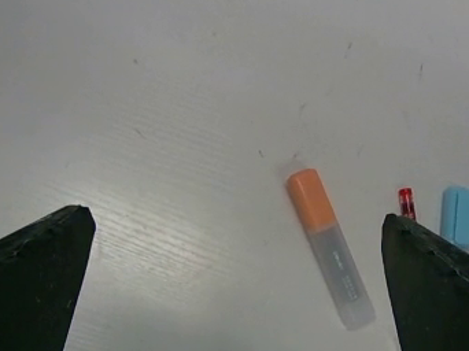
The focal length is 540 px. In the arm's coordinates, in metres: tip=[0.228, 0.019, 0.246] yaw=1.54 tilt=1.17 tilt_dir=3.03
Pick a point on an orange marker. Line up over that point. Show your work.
Orange marker: at (311, 202)
Going straight down, the gripper lands at: (183, 279)
Offset right in the picture ≈ 0.087 m
Offset up in the picture ≈ 0.054 m
Picture right, in the arm's axes = (cos(yaw), sin(yaw)) = (cos(1.54), sin(1.54)) = (0.031, 1.000)
Picture up, in the arm's axes = (-sin(yaw), cos(yaw)) = (-1.000, 0.031)
Move = offset right * picture right + offset up * picture up = 0.087 * (0.031, 1.000) + 0.054 * (-1.000, 0.031) = (-0.051, 0.089) m
New position = tip + move = (0.228, 0.019) + (-0.051, 0.089) = (0.177, 0.108) m
Distance to move = sqrt((-0.051)^2 + 0.089^2) = 0.103 m
Lined up to begin with (within 0.02 m)? 0.103 >= 0.02, so no
